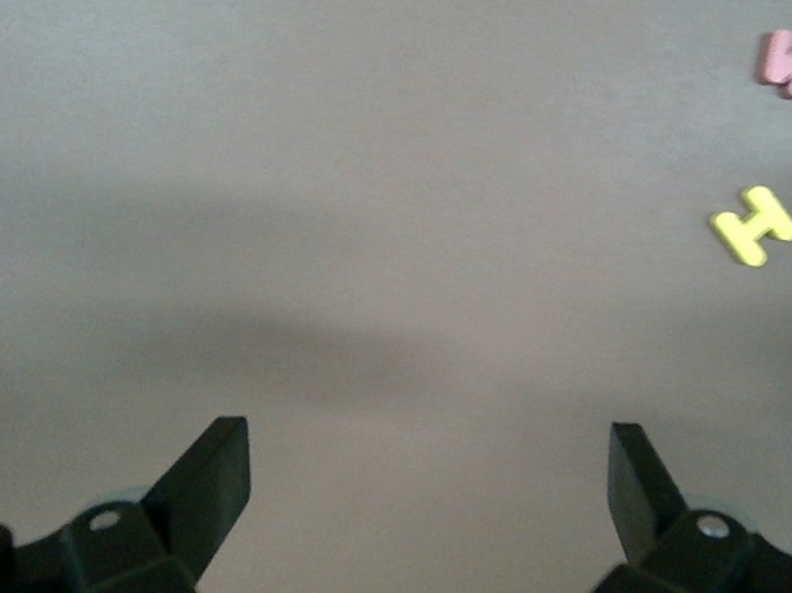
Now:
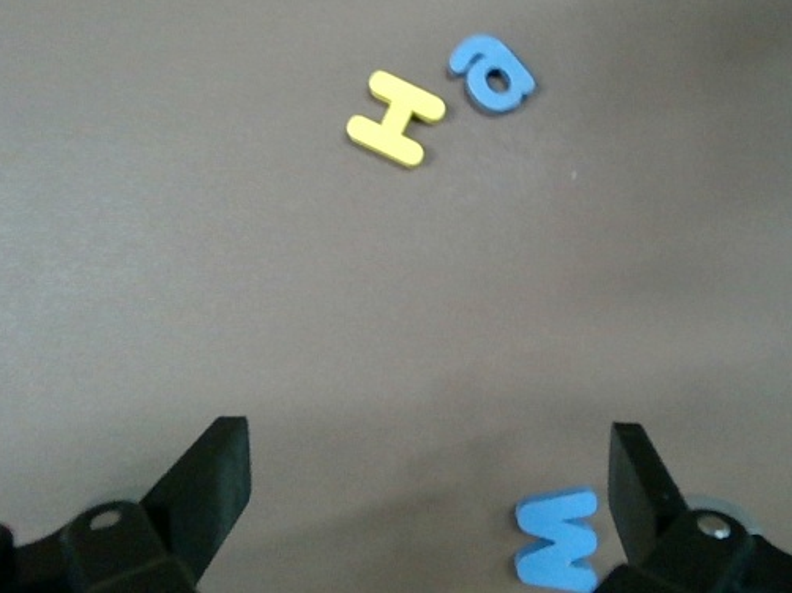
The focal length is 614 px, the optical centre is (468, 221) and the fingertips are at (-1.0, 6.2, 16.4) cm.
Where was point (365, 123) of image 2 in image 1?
[731, 219]
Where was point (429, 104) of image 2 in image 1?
[786, 228]
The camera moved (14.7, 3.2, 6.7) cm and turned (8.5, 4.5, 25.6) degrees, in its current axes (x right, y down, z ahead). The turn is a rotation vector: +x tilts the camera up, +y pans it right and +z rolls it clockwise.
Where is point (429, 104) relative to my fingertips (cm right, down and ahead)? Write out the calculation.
Same point in image 1: (786, 228)
Lens distortion: small
Corrected for the turn = (786, 228) rotated by (-8.5, -4.5, -25.6) degrees = (720, 192)
Shift in x = 720 - 429 = 291 px
Pixels from centre = 720 - 468 = 252 px
Depth = (focal length * move right - pixels from centre * move ahead) / shift = (614 * 14.7 - 252 * 6.7) / 291 = (9025.8 - 1688.4) / 291 = 7337.4 / 291 = 25.2 cm
Right of the camera = (x - centre x) * depth / focal length = (429 - 468) * 25.2 / 614 = -1.6 cm
Down from the camera = (y - centre y) * depth / focal length = (104 - 221) * 25.2 / 614 = -4.8 cm
Offset = (right, down, depth) - fingertips = (-1.6, -4.8, 25.2) - (-1.0, 6.2, 16.4) = (-0.6, -11.0, 8.8) cm
Is that point where the fingertips would close? no
